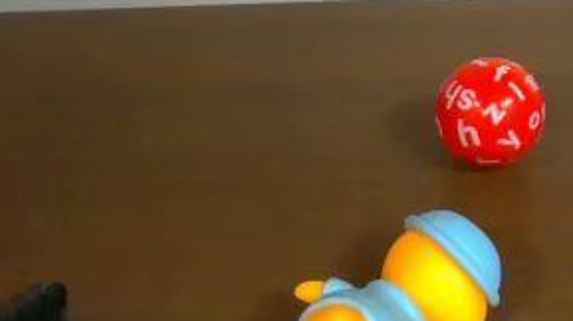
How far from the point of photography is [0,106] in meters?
0.55

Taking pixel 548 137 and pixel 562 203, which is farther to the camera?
pixel 548 137

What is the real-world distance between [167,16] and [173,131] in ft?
0.72

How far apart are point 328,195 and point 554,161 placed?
0.14 meters

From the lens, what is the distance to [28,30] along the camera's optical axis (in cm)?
67.5

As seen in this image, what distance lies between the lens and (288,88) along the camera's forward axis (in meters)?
0.51

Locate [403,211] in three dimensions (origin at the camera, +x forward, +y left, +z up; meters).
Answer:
(0.370, -0.068, -0.029)

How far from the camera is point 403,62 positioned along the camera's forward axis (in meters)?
0.51

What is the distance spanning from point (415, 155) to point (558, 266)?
123 mm

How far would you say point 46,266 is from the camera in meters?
0.39

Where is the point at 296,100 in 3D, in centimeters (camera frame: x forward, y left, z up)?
(48.9, -0.9, 4.6)

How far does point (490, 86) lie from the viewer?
1.161 feet

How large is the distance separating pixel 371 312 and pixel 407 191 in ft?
0.46

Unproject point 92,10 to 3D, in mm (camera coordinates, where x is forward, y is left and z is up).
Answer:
(701, 201, 159)

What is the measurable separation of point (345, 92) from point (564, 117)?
6.34 inches

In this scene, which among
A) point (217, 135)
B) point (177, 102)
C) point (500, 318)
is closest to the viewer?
point (500, 318)

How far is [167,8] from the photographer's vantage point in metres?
0.68

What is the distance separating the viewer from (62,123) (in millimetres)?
514

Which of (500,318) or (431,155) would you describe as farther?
(431,155)

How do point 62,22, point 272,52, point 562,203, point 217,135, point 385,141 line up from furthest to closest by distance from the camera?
point 62,22
point 272,52
point 217,135
point 385,141
point 562,203

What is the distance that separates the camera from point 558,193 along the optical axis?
1.173 ft

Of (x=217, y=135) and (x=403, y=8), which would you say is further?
(x=403, y=8)

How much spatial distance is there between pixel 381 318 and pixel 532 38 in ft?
1.15
